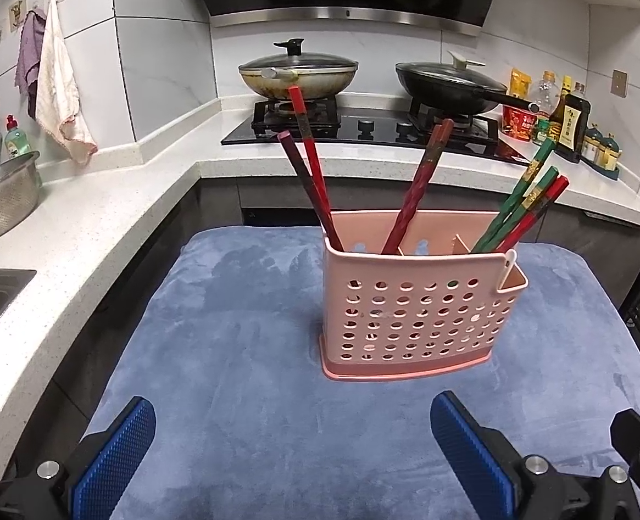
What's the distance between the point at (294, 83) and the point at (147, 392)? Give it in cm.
They're about 72.0 cm apart.
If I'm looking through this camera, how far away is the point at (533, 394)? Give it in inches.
Close to 11.1 in.
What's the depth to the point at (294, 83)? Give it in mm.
The camera is 730 mm from the point at (294, 83).
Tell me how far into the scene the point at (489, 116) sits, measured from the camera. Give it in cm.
I'd estimate 106.6 cm.
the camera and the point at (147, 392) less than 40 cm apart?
yes
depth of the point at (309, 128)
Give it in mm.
Somewhere near 228 mm.
